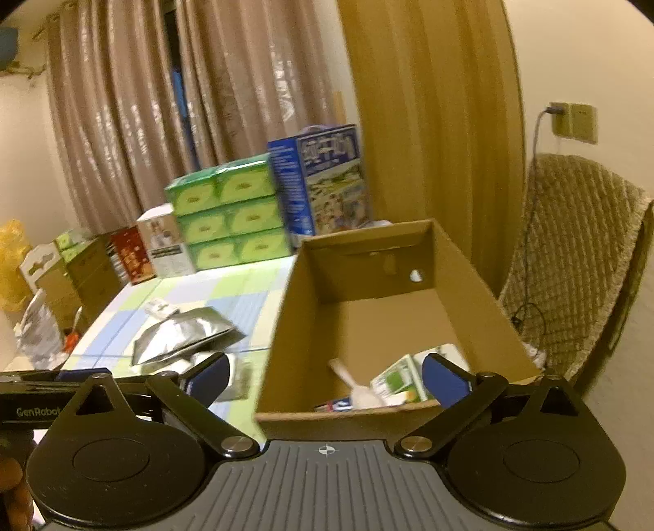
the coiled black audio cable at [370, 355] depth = no coiled black audio cable visible
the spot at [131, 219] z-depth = 1508 mm
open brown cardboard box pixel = [470, 282]
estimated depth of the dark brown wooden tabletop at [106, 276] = no dark brown wooden tabletop in this image
